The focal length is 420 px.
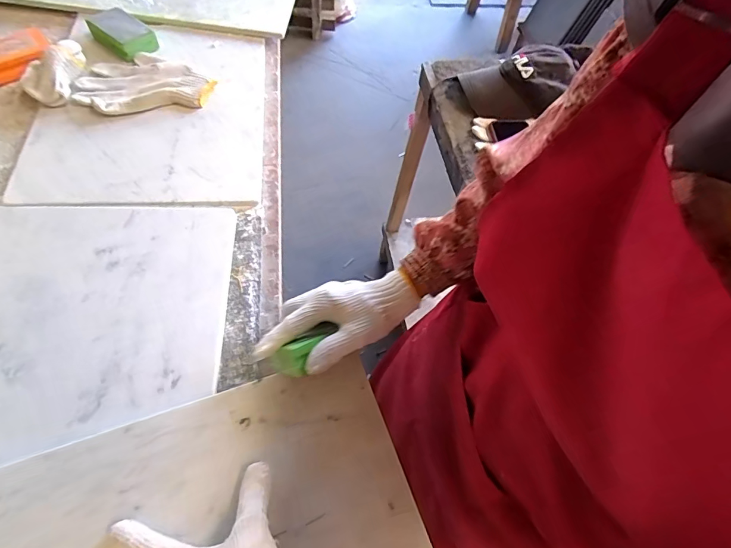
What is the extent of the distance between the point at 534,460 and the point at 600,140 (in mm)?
235

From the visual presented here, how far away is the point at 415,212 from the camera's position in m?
2.007

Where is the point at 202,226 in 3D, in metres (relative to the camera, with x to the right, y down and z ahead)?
(-0.204, -0.059, 0.517)

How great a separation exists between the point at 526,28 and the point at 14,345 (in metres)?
2.369

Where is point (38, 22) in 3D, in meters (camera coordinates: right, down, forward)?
(-0.569, -0.437, 0.723)

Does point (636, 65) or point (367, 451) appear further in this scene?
point (367, 451)

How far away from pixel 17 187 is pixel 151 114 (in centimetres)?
19.4

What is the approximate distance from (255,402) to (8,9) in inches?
32.84

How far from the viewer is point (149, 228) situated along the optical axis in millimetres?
506

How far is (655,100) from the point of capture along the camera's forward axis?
0.562 ft

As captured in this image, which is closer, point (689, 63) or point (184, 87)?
point (689, 63)

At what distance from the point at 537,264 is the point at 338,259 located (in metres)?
1.265

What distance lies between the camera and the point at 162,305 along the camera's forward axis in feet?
1.505

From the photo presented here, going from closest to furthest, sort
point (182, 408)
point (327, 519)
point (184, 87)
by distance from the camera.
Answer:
point (327, 519), point (182, 408), point (184, 87)

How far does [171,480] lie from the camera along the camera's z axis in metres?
0.365

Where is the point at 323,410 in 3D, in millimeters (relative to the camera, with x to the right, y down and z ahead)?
(-41, 134, 406)

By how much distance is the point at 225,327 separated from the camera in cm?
46.2

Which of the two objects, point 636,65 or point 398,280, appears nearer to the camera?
point 636,65

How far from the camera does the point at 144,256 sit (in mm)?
487

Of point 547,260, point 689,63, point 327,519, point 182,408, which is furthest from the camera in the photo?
point 182,408

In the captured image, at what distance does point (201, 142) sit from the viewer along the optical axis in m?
0.590

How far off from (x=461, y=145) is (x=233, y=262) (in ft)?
1.500

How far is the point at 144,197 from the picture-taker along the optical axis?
52.7cm
